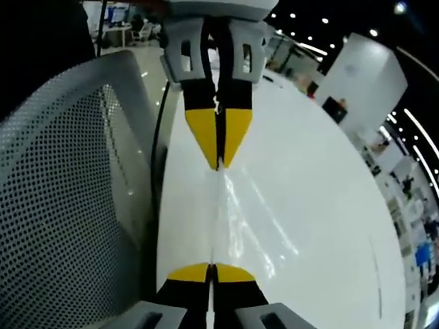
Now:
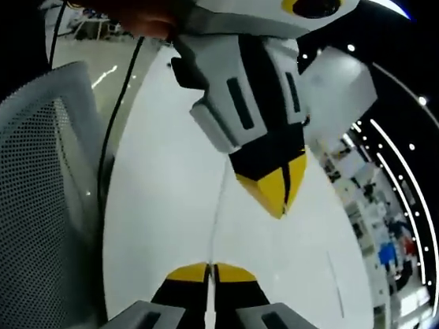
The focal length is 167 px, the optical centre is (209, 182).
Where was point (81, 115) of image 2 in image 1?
[131, 101]
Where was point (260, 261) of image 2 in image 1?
[315, 252]
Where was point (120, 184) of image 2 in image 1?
[176, 171]
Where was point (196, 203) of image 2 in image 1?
[254, 190]
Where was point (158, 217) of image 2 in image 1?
[217, 204]
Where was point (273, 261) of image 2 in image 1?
[326, 252]
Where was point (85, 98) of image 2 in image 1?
[134, 85]
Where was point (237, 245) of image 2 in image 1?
[295, 234]
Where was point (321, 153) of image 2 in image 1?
[361, 147]
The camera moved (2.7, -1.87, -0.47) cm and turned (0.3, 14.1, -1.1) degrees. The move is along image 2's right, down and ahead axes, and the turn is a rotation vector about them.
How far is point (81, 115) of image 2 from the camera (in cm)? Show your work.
Match in image 1: (131, 101)
Lens distortion: too large to triangulate
Depth by eye ≈ 15.6 cm
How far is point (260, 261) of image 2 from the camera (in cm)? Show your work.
Match in image 1: (315, 252)
Lens distortion: too large to triangulate
Depth by eye ≈ 26.3 cm
